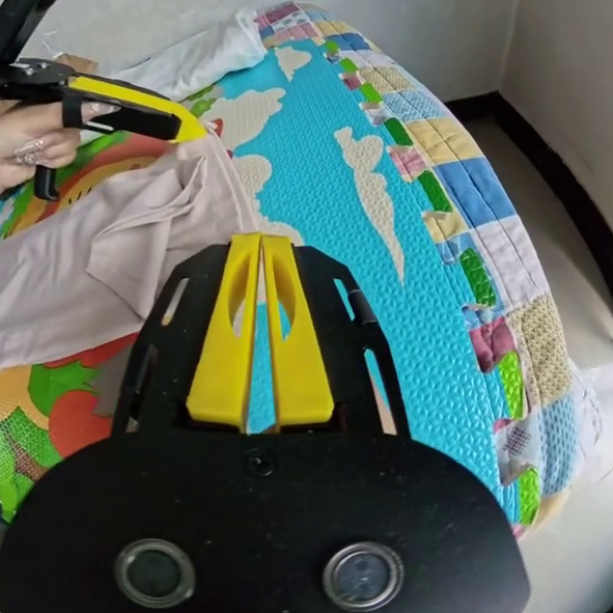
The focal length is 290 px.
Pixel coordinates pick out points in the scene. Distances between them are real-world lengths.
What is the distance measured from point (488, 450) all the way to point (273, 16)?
3.382 ft

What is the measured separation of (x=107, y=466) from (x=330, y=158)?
1.210 feet

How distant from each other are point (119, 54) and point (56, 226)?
0.72 meters

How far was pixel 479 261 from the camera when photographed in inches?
10.45

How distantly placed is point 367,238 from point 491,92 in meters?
1.72

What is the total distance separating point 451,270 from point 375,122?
0.23 metres

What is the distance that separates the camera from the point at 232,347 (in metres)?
0.07

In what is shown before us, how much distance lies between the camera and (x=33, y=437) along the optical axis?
28.5cm

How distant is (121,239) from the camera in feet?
1.11

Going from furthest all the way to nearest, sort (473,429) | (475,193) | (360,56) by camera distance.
(360,56) > (475,193) > (473,429)

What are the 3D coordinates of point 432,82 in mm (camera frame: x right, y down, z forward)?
(656, -1017, 1073)

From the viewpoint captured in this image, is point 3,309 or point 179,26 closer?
point 3,309

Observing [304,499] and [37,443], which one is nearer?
[304,499]

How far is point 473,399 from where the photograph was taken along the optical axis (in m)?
0.23

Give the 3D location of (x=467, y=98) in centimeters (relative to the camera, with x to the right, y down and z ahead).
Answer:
(93.1, -105.0, 120.1)

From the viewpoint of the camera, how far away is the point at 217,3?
0.55 meters

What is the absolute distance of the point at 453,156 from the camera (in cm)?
34.1

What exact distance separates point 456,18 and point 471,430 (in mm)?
1478

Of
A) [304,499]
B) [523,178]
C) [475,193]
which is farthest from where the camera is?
[523,178]

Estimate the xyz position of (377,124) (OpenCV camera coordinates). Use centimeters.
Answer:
(10.3, -23.7, 34.0)

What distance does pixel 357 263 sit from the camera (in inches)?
11.42

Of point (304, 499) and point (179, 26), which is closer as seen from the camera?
point (304, 499)

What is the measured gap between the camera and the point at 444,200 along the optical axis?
29.2cm
